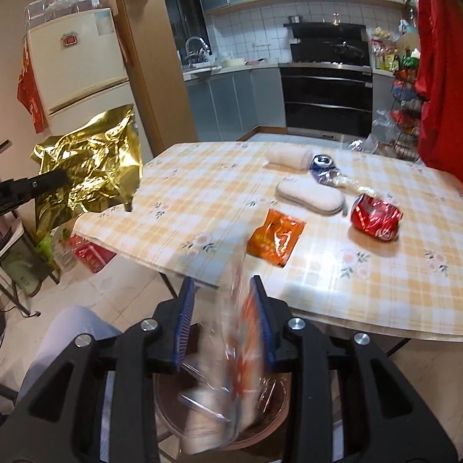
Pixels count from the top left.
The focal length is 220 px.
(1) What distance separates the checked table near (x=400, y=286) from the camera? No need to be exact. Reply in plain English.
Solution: Somewhere near 0.25 meters.
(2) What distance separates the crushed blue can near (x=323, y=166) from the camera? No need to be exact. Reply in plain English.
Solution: Somewhere near 0.51 meters.
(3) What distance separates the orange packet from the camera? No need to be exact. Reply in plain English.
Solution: Somewhere near 0.37 meters.
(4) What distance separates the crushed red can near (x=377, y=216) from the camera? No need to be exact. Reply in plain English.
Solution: Somewhere near 0.31 meters.
